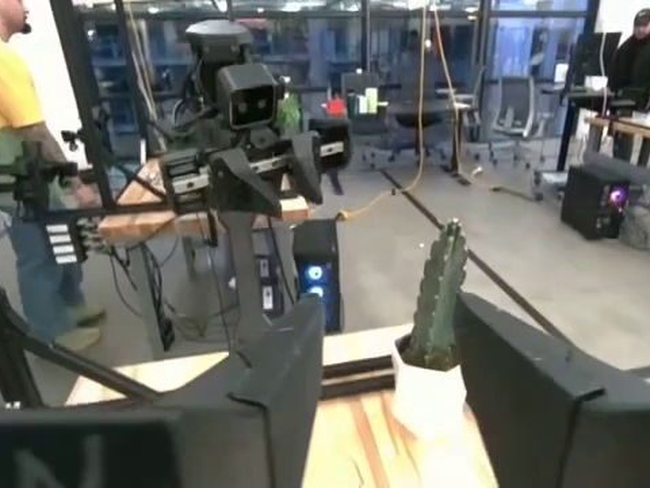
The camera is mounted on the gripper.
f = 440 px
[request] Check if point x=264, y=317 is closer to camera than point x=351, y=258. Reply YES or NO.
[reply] YES
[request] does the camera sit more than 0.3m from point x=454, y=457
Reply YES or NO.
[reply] YES
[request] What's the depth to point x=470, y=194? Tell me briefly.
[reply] Close to 4.32m.
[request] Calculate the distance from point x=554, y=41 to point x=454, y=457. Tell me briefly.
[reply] Roughly 5.25m in a straight line.
